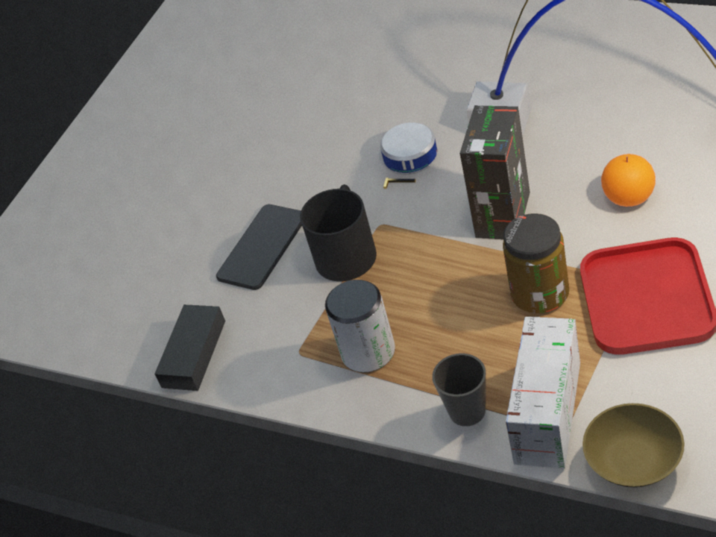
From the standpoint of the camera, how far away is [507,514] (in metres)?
2.553

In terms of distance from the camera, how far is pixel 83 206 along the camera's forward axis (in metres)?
2.035

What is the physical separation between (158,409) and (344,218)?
1.233 m

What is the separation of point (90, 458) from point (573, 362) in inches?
62.78

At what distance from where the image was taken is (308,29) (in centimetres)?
224.1

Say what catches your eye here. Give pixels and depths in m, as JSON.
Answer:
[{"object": "hex key", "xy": [397, 180], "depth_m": 1.923}, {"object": "cup", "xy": [459, 381], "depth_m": 1.605}]

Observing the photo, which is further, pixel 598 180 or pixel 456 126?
pixel 456 126

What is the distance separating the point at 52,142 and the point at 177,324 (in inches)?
81.17

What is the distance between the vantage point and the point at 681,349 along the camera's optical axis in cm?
161.2

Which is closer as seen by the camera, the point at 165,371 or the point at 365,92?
the point at 165,371

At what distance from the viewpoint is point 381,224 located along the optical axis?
6.146 feet

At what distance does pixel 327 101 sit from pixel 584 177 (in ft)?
1.542

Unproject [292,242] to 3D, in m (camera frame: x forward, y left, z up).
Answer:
(1.883, 0.097, 0.038)

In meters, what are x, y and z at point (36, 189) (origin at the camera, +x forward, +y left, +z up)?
(2.087, 0.528, 0.129)

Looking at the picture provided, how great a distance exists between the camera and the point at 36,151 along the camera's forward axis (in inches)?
144.53

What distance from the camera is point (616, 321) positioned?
165.8cm

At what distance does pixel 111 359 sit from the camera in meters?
1.796

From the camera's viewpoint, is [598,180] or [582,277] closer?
[582,277]
